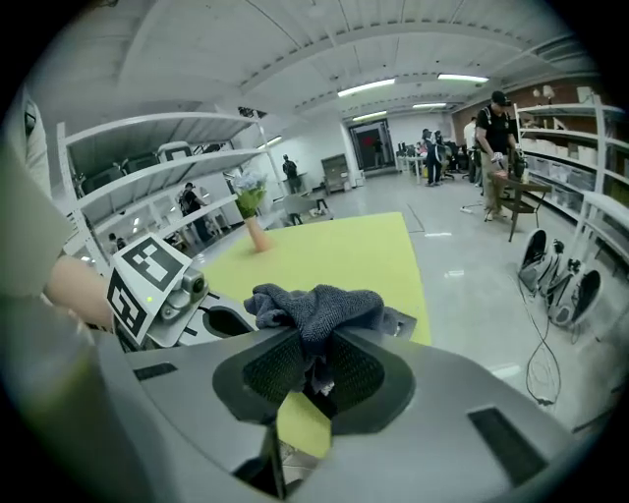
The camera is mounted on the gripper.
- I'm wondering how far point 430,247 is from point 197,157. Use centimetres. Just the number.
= 236
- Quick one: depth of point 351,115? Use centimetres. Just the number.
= 393
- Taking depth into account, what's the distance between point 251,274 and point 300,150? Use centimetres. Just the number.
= 534
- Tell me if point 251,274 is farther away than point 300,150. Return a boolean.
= false
